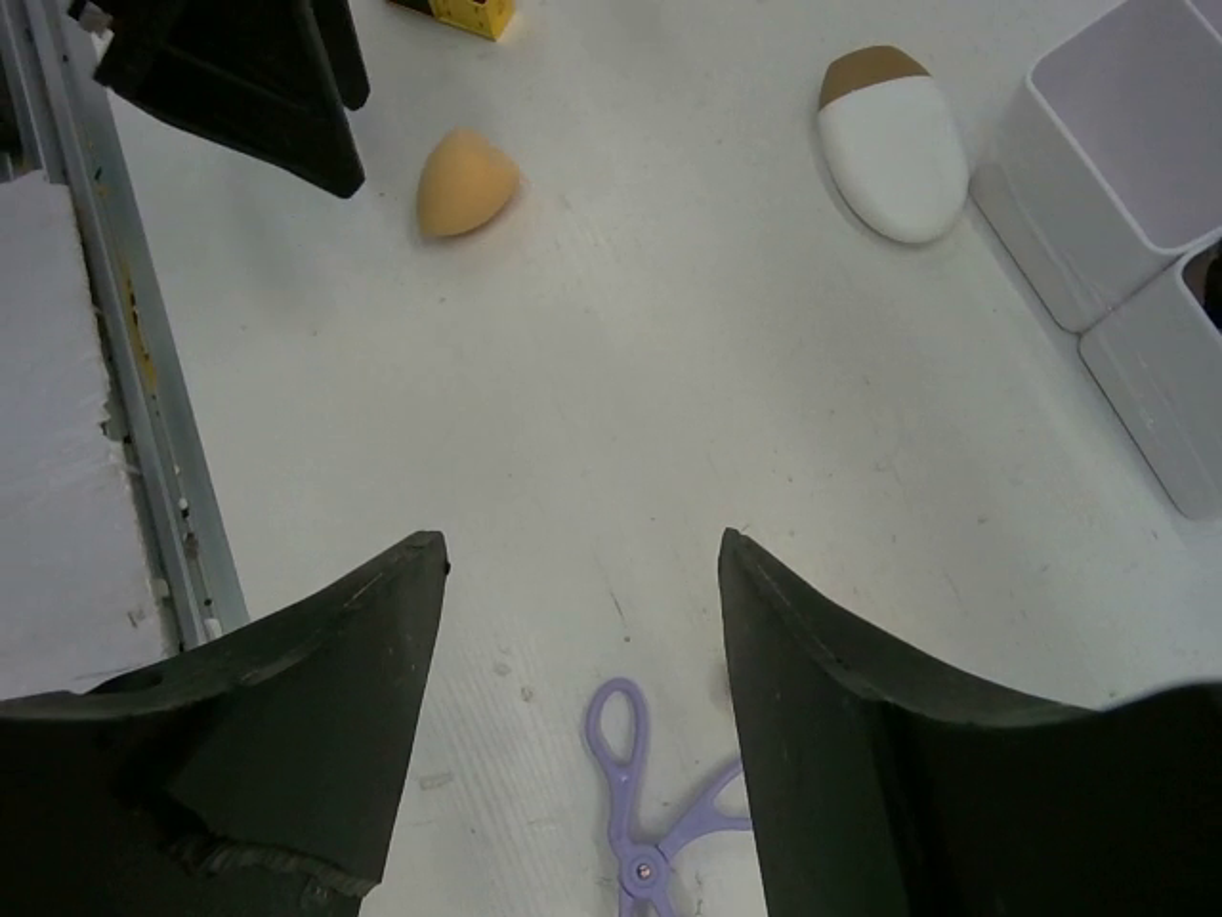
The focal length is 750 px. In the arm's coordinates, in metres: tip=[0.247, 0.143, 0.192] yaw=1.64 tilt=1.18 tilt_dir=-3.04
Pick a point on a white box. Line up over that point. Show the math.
White box: pixel (1152, 354)
Going straight down, the gripper lands at: (625, 628)
Gap right in the picture ≈ 0.205 m
Gap up in the picture ≈ 0.099 m
Picture right, in the arm's axes = (cos(yaw), sin(yaw)) = (cos(1.64), sin(1.64)) = (-0.069, 0.998)
Picture up, in the arm's axes = (-sin(yaw), cos(yaw)) = (-0.998, -0.069)
Move = gap right × picture right + gap up × picture up = 0.205 × (-0.069, 0.998) + 0.099 × (-0.998, -0.069) = (-0.113, 0.198) m
New position = tip + move = (0.247, 0.143) + (-0.113, 0.198) = (0.134, 0.341) m
Distance to move = √((-0.113)² + 0.198²) = 0.228 m
Already lined up (within 0.02 m)? 0.228 ≥ 0.02, so no
